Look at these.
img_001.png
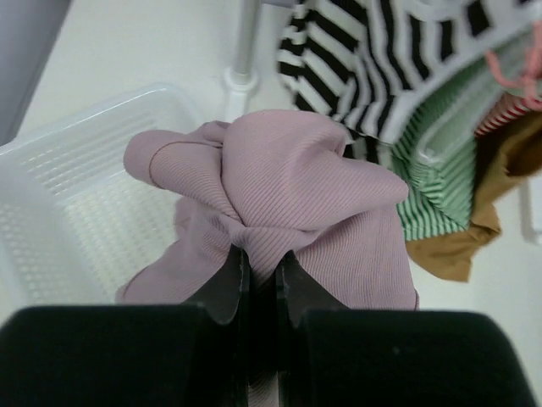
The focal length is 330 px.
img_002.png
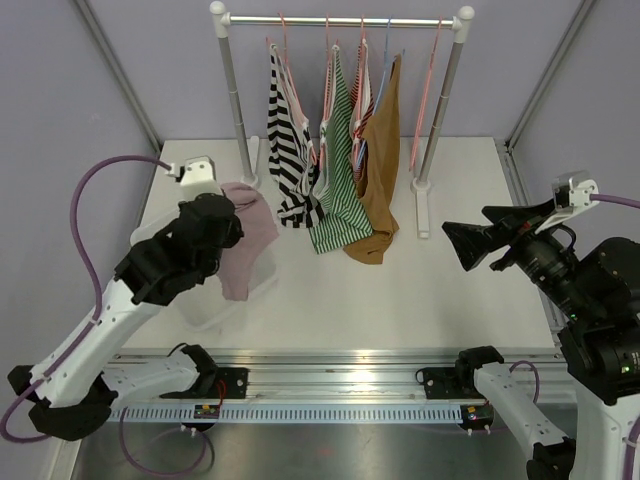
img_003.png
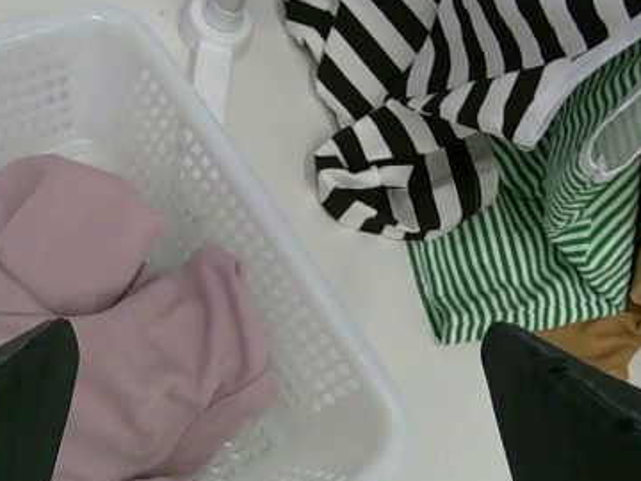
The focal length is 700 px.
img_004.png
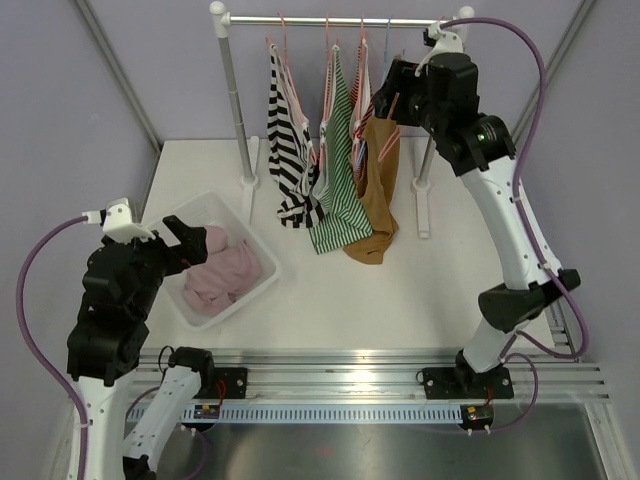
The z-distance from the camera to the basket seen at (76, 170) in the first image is 437 millimetres.
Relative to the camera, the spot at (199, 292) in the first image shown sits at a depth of 87 millimetres.
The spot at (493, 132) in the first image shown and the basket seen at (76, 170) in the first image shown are 541 millimetres apart.
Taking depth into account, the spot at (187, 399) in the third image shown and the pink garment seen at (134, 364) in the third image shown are 40 millimetres apart.
